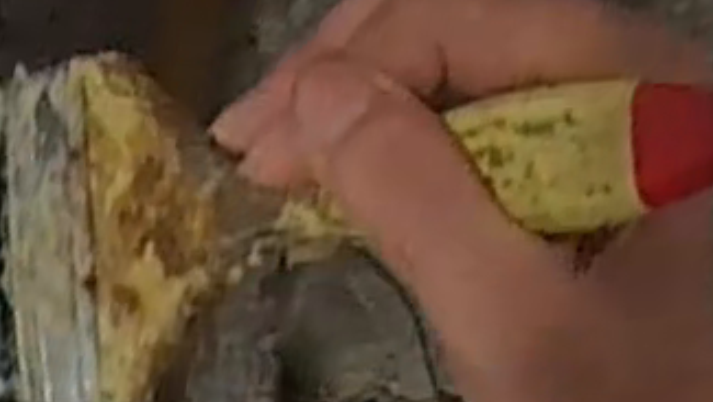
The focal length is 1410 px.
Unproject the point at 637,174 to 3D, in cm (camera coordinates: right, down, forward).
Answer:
(4.3, -0.4, 21.8)

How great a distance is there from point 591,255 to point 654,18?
91.1 cm

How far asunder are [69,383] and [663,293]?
121 millimetres

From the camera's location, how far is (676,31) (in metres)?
1.111

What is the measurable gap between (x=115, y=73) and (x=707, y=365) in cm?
12.8

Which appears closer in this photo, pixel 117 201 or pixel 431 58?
pixel 431 58

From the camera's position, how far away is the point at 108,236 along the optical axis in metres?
0.282

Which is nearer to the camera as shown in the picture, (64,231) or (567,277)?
(567,277)

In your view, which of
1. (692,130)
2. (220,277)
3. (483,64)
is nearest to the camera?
(692,130)

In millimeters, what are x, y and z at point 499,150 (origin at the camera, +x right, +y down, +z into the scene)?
(23, -8, 232)

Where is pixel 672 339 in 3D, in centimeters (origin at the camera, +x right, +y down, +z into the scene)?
(5.4, 2.4, 24.5)

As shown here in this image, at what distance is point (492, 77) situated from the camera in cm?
23.5

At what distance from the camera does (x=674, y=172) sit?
0.705 ft

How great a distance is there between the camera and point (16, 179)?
297 mm

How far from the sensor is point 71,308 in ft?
0.941

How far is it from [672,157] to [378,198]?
4.6cm

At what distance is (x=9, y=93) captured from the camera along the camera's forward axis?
30.1 cm

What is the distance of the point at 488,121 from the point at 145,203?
0.078 metres

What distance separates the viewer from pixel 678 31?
1.112 metres

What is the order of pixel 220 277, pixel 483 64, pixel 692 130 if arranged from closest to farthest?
pixel 692 130, pixel 483 64, pixel 220 277

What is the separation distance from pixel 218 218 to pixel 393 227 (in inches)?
2.01

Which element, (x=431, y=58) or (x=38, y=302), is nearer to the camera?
(x=431, y=58)

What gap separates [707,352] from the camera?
24.8 centimetres
